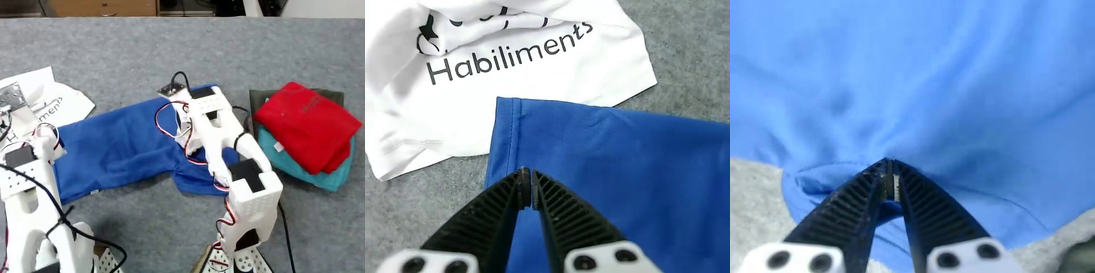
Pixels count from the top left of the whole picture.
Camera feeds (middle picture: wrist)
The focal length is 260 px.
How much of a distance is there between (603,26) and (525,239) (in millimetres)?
167

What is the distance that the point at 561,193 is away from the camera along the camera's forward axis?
10.9 cm

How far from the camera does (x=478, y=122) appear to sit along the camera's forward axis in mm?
194

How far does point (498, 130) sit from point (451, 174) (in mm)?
48

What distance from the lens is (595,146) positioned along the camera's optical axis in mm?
193

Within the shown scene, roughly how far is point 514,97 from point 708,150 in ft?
0.494

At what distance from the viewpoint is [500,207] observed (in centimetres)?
10.0

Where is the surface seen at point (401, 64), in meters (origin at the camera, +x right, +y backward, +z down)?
(-0.102, -0.190, -0.051)

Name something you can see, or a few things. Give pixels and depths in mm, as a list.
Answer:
- blue shirt [622,170]: 192 mm
- white printed shirt [508,74]: 198 mm

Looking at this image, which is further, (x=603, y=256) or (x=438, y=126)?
(x=438, y=126)

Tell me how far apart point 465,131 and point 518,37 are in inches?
3.28

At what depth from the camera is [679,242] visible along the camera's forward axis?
186 millimetres

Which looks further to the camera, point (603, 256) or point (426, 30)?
point (426, 30)

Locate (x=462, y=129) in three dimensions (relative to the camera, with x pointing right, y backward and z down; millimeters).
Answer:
(-59, -193, -3)

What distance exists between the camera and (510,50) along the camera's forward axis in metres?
0.200

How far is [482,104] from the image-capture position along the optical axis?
0.196 m

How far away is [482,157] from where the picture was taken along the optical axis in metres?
0.194

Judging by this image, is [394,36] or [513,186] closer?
[513,186]
